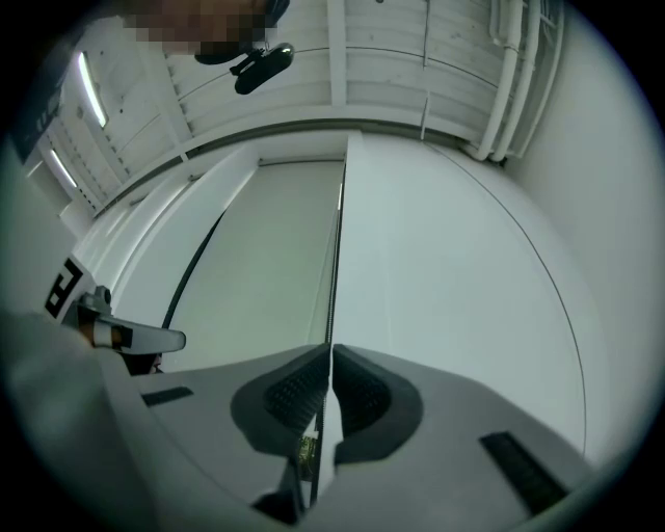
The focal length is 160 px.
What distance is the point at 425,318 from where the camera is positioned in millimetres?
254

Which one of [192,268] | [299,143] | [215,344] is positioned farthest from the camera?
[299,143]

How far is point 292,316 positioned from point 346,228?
360 mm

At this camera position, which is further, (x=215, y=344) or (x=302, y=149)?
(x=302, y=149)

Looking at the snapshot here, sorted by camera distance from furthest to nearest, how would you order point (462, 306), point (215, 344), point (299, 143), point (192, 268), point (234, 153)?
1. point (299, 143)
2. point (234, 153)
3. point (192, 268)
4. point (215, 344)
5. point (462, 306)

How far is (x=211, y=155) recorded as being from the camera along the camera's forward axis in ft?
3.595

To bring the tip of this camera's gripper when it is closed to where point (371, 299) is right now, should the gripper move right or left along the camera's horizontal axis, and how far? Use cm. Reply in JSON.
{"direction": "right", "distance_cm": 7.4}

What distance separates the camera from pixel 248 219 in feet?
2.606

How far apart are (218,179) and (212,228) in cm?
30.9

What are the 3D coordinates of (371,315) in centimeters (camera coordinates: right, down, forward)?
(6.4, 8.2, 26.1)

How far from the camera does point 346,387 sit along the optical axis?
0.082 metres

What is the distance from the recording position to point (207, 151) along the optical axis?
1.150m

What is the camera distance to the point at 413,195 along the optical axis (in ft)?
1.546

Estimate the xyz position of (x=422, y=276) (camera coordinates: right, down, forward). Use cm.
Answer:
(18.2, 1.9, 30.0)

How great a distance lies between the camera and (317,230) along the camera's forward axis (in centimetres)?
73.1

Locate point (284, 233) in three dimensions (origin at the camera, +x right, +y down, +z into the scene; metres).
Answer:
(-0.245, -0.169, 0.733)

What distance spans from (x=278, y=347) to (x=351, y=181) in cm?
62.7

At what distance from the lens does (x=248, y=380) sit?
5.5 centimetres

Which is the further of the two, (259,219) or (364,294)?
(259,219)

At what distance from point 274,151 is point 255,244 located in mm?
959

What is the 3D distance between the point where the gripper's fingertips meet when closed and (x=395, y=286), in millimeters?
223

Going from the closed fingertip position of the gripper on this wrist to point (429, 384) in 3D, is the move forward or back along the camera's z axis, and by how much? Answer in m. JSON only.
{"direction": "back", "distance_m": 0.055}

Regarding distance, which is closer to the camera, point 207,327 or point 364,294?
point 364,294

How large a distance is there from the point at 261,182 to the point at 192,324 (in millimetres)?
990

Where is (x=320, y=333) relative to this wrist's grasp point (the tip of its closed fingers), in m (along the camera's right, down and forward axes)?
(-0.040, 0.164, 0.390)

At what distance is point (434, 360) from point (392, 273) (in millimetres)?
177

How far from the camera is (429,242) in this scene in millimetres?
352
